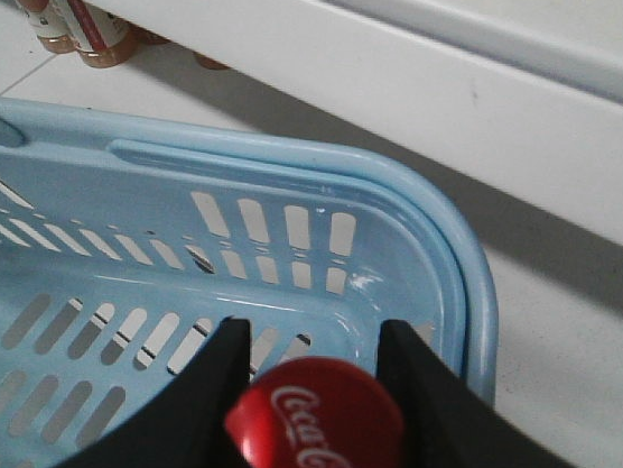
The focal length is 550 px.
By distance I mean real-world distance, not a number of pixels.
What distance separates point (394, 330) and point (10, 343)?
30.6cm

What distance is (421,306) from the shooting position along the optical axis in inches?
7.29

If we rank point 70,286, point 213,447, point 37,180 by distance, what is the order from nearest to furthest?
point 213,447, point 37,180, point 70,286

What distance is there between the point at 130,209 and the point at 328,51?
126mm

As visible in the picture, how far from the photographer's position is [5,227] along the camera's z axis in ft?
1.025

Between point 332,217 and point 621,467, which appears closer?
point 332,217

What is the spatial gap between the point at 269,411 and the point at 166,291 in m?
0.259

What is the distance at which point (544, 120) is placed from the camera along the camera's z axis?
134 mm

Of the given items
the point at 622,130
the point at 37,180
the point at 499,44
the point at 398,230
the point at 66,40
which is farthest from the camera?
the point at 66,40

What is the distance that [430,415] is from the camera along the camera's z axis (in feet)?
0.269

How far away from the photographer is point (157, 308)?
1.105 ft

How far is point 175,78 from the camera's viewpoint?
63.2cm

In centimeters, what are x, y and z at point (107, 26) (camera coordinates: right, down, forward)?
(-21.7, -22.0, 58.9)

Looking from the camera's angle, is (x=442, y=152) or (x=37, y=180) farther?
(x=37, y=180)

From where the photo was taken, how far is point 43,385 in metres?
0.325

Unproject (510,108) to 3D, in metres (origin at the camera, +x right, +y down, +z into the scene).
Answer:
(0.050, -0.031, 0.138)

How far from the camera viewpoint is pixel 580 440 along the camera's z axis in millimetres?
365

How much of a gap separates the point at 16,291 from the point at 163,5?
23.0 cm

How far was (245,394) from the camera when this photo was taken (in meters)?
0.089

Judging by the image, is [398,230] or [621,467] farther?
[621,467]

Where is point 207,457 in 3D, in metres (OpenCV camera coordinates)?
(-0.013, 0.027, 0.069)

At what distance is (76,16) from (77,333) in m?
0.392

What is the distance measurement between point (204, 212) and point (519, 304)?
0.287 m
